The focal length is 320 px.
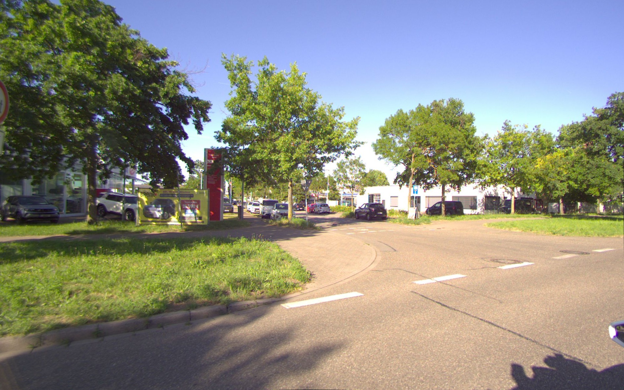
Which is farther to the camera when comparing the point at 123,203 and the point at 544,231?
the point at 123,203

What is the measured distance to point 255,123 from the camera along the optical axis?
59.8ft

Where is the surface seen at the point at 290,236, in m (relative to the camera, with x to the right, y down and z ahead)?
(-1.03, 1.58, 13.48)

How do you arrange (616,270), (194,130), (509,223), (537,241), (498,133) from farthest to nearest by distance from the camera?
(498,133) > (509,223) > (194,130) > (537,241) > (616,270)

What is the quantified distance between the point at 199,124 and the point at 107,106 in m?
4.27

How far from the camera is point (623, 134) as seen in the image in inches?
836

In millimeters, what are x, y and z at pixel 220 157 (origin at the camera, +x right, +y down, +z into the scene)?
(-6687, -2725, 22688)

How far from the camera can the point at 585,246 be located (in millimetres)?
11133

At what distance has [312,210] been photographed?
50983 mm

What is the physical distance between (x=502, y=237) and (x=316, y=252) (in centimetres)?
921

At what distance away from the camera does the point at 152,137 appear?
1391 centimetres

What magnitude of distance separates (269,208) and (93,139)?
56.0 ft

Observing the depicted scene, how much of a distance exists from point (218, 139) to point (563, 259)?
19784mm

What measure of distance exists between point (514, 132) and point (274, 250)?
33.2 m

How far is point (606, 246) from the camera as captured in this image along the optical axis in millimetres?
11231

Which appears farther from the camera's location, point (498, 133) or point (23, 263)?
point (498, 133)

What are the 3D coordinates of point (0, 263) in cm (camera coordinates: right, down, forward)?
(-695, 141, 709)

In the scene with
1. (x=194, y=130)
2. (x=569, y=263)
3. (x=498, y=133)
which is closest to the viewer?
(x=569, y=263)

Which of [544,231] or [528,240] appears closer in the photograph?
[528,240]

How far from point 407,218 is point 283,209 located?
9.45 m

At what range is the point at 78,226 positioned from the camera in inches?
554

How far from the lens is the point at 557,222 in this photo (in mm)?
20597

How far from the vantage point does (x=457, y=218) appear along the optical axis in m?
25.3
